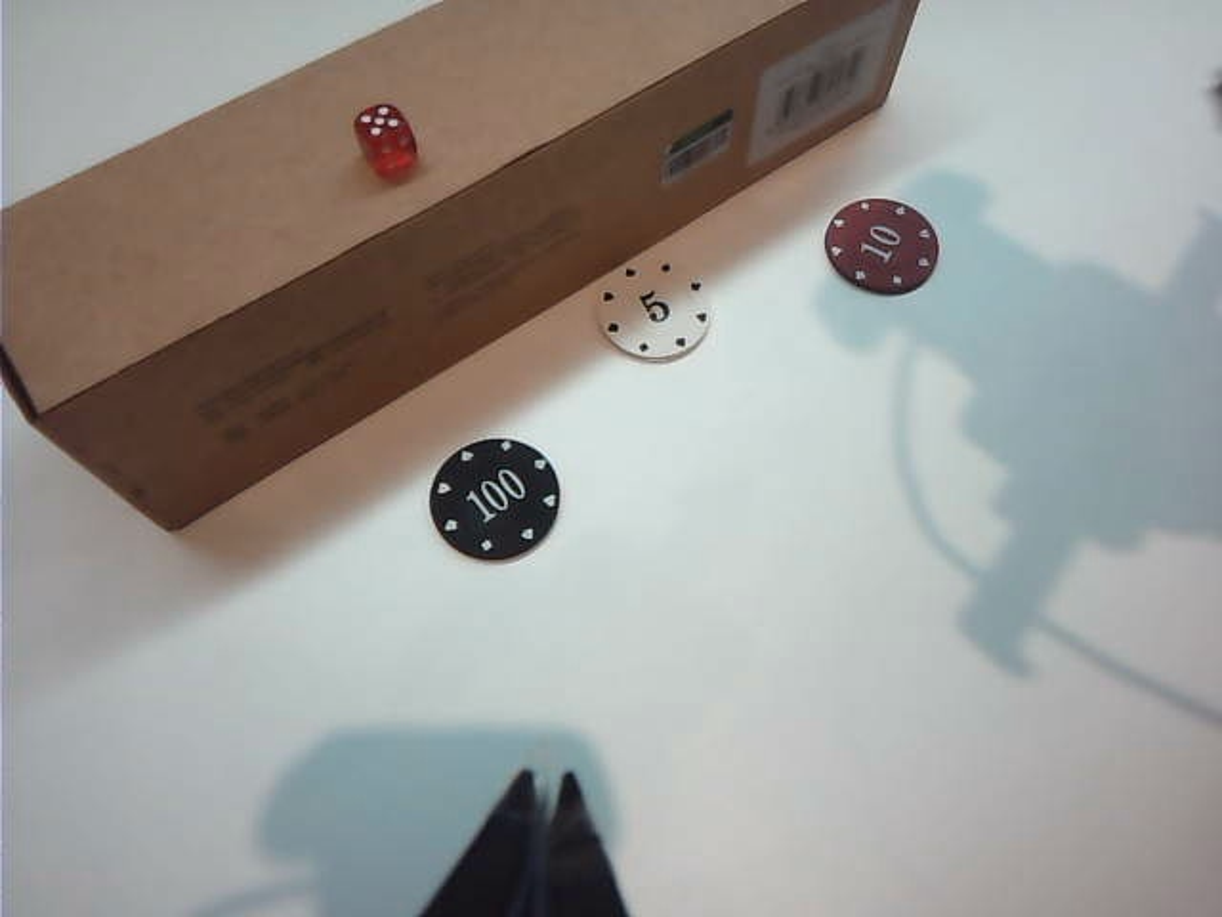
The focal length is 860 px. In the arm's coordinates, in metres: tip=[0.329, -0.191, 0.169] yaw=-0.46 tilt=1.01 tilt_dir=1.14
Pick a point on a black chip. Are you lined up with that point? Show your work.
Black chip: at (493, 497)
Going straight down, the gripper lands at: (606, 884)
Error right in the picture: about -0.037 m
Error up in the picture: about 0.101 m
Picture right, in the arm's axes = (cos(yaw), sin(yaw)) = (cos(-0.46), sin(-0.46)) = (0.896, -0.444)
Picture up, in the arm's axes = (-sin(yaw), cos(yaw)) = (0.444, 0.896)
Move = error right * picture right + error up * picture up = -0.037 * (0.896, -0.444) + 0.101 * (0.444, 0.896) = (0.012, 0.107) m
Goal = tip + move = (0.329, -0.191) + (0.012, 0.107) = (0.341, -0.084) m
Length of the move = sqrt(0.012^2 + 0.107^2) = 0.108 m
Lined up (within 0.02 m)? 0.108 >= 0.02, so no
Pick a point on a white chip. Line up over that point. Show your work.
White chip: at (653, 312)
Going straight down, the gripper lands at: (606, 884)
Error right in the picture: about 0.011 m
Error up in the picture: about 0.169 m
Picture right, in the arm's axes = (cos(yaw), sin(yaw)) = (cos(-0.46), sin(-0.46)) = (0.896, -0.444)
Picture up, in the arm's axes = (-sin(yaw), cos(yaw)) = (0.444, 0.896)
Move = error right * picture right + error up * picture up = 0.011 * (0.896, -0.444) + 0.169 * (0.444, 0.896) = (0.085, 0.147) m
Goal = tip + move = (0.329, -0.191) + (0.085, 0.147) = (0.414, -0.044) m
Length of the move = sqrt(0.085^2 + 0.147^2) = 0.170 m
Lined up already (within 0.02 m)? 0.170 >= 0.02, so no
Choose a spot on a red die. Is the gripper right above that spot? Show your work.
Red die: at (386, 140)
Going straight down, the gripper lands at: (606, 884)
Error right in the picture: about -0.056 m
Error up in the picture: about 0.161 m
Picture right, in the arm's axes = (cos(yaw), sin(yaw)) = (cos(-0.46), sin(-0.46)) = (0.896, -0.444)
Picture up, in the arm's axes = (-sin(yaw), cos(yaw)) = (0.444, 0.896)
Move = error right * picture right + error up * picture up = -0.056 * (0.896, -0.444) + 0.161 * (0.444, 0.896) = (0.021, 0.169) m
Goal = tip + move = (0.329, -0.191) + (0.021, 0.169) = (0.350, -0.022) m
Length of the move = sqrt(0.021^2 + 0.169^2) = 0.170 m
Lined up (within 0.02 m)? 0.170 >= 0.02, so no
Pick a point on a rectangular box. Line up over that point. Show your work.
Rectangular box: at (346, 213)
Going straight down, the gripper lands at: (606, 884)
Error right in the picture: about -0.067 m
Error up in the picture: about 0.146 m
Picture right, in the arm's axes = (cos(yaw), sin(yaw)) = (cos(-0.46), sin(-0.46)) = (0.896, -0.444)
Picture up, in the arm's axes = (-sin(yaw), cos(yaw)) = (0.444, 0.896)
Move = error right * picture right + error up * picture up = -0.067 * (0.896, -0.444) + 0.146 * (0.444, 0.896) = (0.005, 0.161) m
Goal = tip + move = (0.329, -0.191) + (0.005, 0.161) = (0.334, -0.030) m
Length of the move = sqrt(0.005^2 + 0.161^2) = 0.161 m
Lined up already (within 0.02 m)? 0.161 >= 0.02, so no
